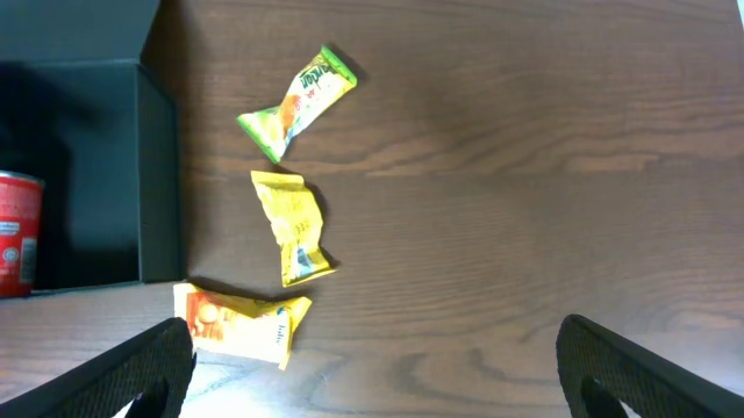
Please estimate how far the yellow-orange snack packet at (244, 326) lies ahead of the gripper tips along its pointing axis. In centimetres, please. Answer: around 17.9 centimetres
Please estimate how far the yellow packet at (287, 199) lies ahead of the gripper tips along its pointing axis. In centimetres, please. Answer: around 24.9 centimetres
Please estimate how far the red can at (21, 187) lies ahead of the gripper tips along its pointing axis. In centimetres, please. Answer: around 21.2 centimetres
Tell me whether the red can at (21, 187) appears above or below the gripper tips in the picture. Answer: above
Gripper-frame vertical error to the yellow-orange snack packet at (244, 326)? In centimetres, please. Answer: down 15.7 centimetres
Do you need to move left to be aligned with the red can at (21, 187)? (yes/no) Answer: yes
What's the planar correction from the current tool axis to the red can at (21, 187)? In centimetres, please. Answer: left 28.7 centimetres / down 4.2 centimetres
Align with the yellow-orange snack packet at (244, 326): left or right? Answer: left
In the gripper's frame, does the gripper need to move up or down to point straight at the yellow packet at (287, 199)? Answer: down
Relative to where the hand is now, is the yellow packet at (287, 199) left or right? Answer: left
